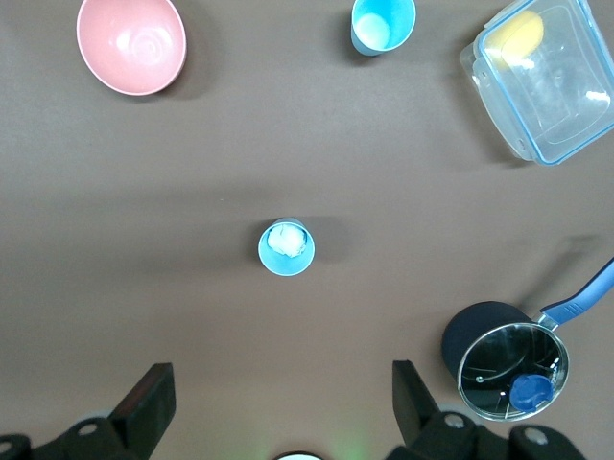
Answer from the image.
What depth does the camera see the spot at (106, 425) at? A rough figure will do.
11 centimeters from the camera.
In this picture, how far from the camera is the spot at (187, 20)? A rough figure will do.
51 centimeters.
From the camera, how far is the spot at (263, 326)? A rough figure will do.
It's 63 centimeters away.
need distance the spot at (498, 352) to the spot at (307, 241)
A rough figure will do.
About 37 centimeters apart.
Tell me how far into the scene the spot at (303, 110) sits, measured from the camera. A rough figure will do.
Somewhere near 54 centimeters.
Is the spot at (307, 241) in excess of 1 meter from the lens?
No
